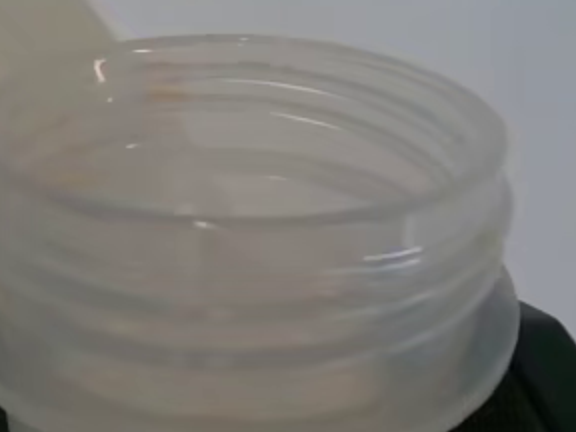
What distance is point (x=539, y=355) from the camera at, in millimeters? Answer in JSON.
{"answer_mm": 75}

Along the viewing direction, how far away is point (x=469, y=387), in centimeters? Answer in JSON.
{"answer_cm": 7.2}

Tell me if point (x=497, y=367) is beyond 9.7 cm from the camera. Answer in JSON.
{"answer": false}

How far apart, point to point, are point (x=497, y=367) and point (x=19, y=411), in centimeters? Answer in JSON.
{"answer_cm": 4.2}

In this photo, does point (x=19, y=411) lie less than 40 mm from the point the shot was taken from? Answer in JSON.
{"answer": false}

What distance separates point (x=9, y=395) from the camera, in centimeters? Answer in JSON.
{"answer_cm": 6.6}

